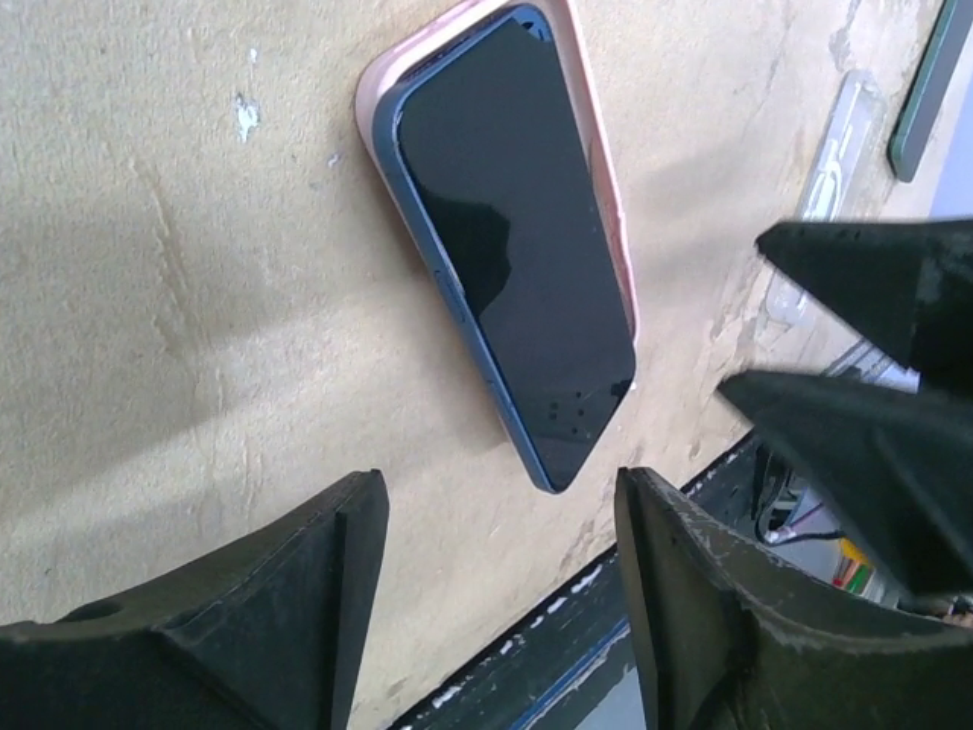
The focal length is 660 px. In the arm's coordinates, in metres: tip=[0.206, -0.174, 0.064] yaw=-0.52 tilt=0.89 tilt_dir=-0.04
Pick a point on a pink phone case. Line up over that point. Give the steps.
Pink phone case: pixel (405, 57)
Spot straight below the gripper: (350, 394)
Offset right in the image ≈ 0.022 m
Offset up in the image ≈ 0.086 m
Image right, in the arm's axes = (cos(yaw), sin(yaw)) = (cos(-0.52), sin(-0.52)) = (0.868, -0.497)
Image up, in the arm's axes = (-sin(yaw), cos(yaw)) = (0.497, 0.868)
Move = offset right × image right + offset up × image up = 0.022 × (0.868, -0.497) + 0.086 × (0.497, 0.868) = (0.062, 0.064) m
Goal = tip + move = (0.206, -0.174) + (0.062, 0.064) = (0.268, -0.110) m
Length of the move = √(0.062² + 0.064²) = 0.089 m
Lined up already (within 0.02 m)? 0.089 ≥ 0.02, so no
